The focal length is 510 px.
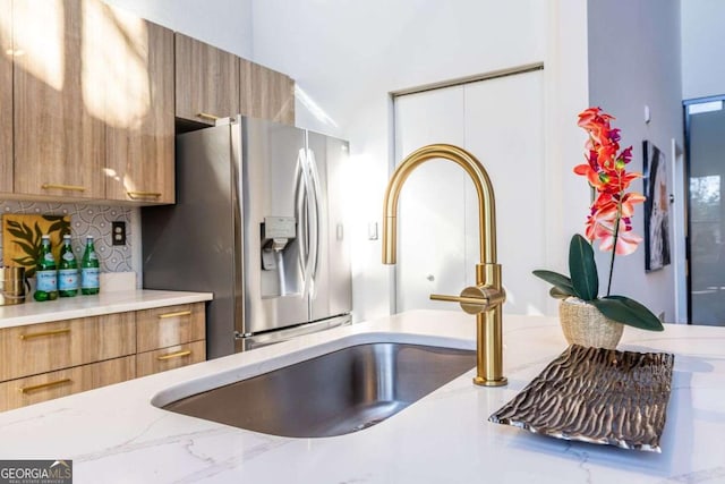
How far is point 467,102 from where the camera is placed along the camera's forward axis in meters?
2.87

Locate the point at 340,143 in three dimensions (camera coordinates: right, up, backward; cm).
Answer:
(-13, 59, -304)

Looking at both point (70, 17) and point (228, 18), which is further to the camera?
point (228, 18)

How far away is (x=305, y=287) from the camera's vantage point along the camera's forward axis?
275 cm

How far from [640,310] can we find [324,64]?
9.26 feet

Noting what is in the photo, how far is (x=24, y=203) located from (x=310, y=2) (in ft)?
7.06

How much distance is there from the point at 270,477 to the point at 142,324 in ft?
6.10

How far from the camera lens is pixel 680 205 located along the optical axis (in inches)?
200

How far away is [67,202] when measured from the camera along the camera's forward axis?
2.45m

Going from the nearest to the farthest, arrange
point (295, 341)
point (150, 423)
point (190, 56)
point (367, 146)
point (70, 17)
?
point (150, 423) → point (295, 341) → point (70, 17) → point (190, 56) → point (367, 146)

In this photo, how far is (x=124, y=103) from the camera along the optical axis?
2.36 meters

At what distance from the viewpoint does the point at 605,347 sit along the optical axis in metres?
1.00

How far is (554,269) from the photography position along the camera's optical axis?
7.88ft

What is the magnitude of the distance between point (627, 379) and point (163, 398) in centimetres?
73

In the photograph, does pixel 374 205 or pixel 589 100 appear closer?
pixel 589 100

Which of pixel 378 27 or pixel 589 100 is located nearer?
pixel 589 100

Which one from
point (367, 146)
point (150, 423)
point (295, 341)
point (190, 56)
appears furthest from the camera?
point (367, 146)

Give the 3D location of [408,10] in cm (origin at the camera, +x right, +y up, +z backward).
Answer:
(27, 137, -300)

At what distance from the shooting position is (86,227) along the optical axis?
2590 mm

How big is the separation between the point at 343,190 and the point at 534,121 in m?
1.13

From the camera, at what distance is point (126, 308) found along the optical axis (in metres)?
2.08

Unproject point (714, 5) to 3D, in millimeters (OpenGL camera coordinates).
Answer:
(3431, 2310, -4957)

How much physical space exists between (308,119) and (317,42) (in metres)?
0.51
